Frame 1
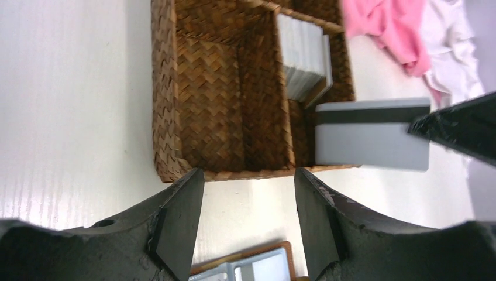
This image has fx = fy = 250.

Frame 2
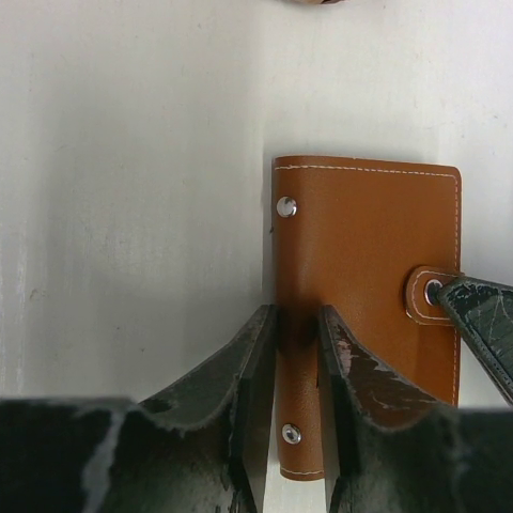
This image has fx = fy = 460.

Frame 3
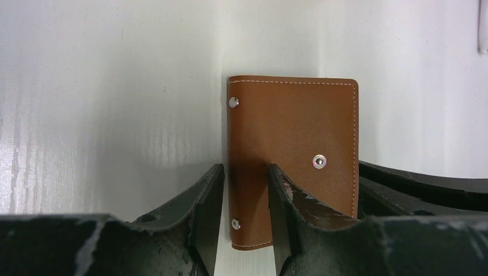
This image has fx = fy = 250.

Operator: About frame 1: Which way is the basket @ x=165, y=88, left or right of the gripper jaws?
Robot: left
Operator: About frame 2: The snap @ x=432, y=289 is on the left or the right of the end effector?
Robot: right
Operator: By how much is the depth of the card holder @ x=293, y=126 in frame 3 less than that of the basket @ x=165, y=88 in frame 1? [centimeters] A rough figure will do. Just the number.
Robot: 4
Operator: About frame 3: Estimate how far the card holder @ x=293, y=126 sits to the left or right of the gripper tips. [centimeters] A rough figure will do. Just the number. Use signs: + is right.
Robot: +3
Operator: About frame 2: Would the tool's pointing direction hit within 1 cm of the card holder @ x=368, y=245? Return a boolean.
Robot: False
